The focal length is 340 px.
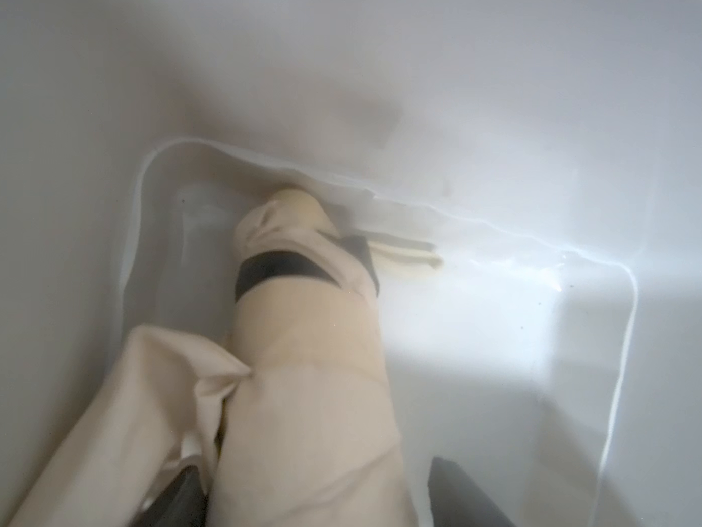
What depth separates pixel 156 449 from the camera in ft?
0.290

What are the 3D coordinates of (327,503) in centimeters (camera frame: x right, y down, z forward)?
(-0.6, 5.3, 7.7)

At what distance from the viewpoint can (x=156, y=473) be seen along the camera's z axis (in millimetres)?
85

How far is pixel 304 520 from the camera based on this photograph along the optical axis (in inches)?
2.94

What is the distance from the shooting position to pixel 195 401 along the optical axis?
0.300 feet

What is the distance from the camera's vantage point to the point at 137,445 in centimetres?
8.7

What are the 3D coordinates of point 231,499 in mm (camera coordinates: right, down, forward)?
(-29, 53, 77)

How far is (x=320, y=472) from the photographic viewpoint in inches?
3.15

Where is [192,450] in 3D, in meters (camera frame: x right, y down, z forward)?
(-0.044, 0.049, 0.088)

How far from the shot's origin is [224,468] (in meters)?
0.081

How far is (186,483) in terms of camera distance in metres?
0.079

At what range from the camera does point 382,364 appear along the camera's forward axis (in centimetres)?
11.8
